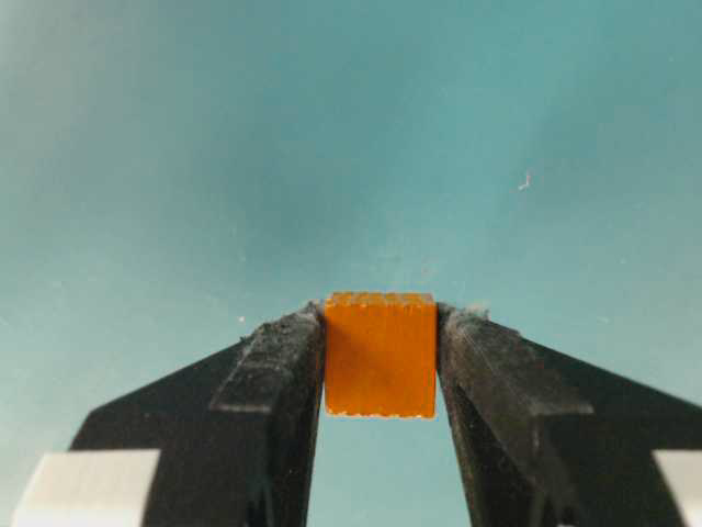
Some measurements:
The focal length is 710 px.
1. Estimate how far from the lens the point at (150, 244) is. A rough figure will do.
Depth: 10 inches.
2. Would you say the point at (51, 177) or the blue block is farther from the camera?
There isn't a blue block in this view.
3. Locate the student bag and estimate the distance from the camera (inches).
I don't see the student bag anywhere in the frame.
